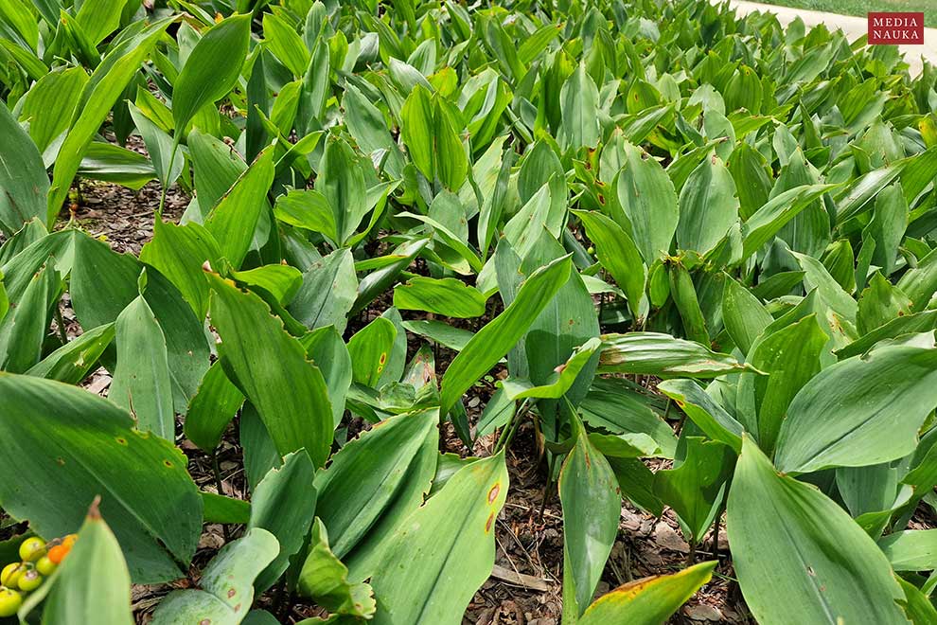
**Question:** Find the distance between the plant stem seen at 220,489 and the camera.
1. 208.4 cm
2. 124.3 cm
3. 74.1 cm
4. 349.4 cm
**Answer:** 3

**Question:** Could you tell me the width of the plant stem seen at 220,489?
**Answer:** 0.4 cm

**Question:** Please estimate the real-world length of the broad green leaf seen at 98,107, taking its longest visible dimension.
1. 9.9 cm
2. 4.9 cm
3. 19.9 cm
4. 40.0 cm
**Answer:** 3

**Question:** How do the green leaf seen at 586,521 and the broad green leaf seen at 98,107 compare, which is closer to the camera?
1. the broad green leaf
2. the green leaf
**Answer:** 2

